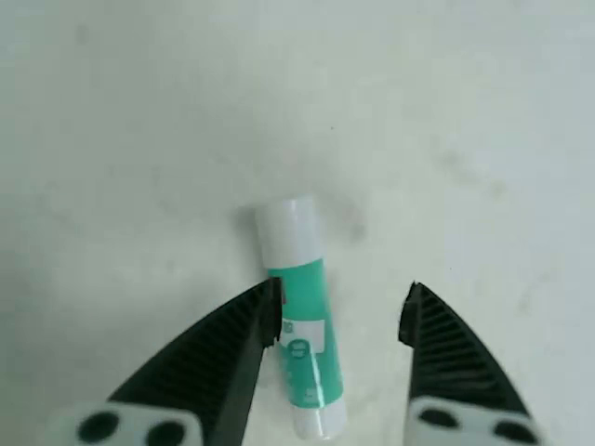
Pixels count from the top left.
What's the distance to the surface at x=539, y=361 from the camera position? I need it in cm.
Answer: around 19.5cm
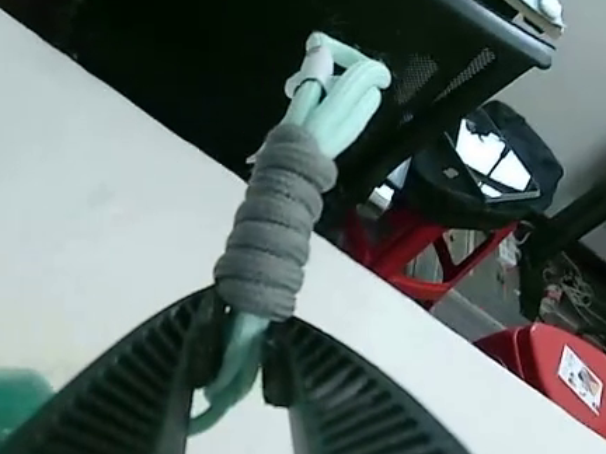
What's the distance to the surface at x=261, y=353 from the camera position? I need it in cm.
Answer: around 12.5cm
